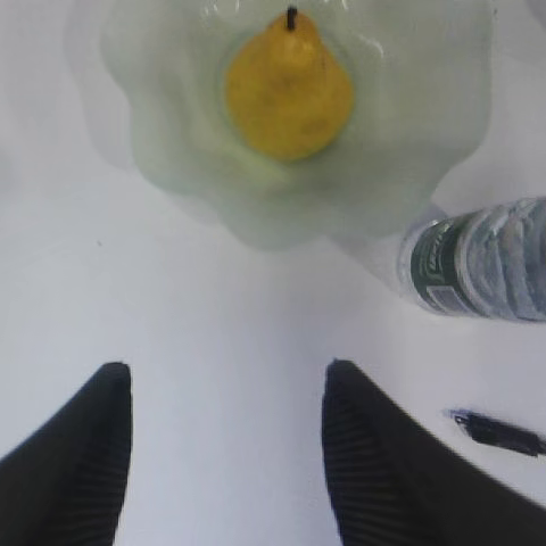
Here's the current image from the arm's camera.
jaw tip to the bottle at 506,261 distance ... 0.17 metres.
